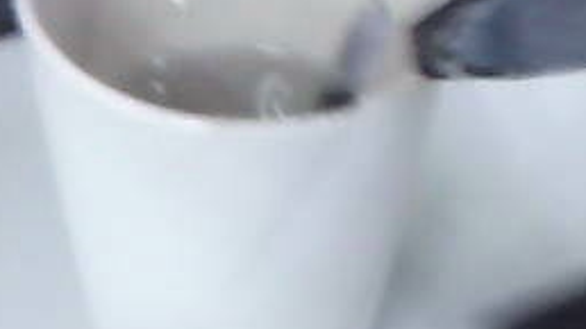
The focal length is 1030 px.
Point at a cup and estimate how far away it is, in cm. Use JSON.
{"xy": [235, 239], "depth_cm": 19.4}
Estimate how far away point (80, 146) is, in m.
0.187
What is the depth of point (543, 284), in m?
0.308
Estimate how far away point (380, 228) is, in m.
0.215
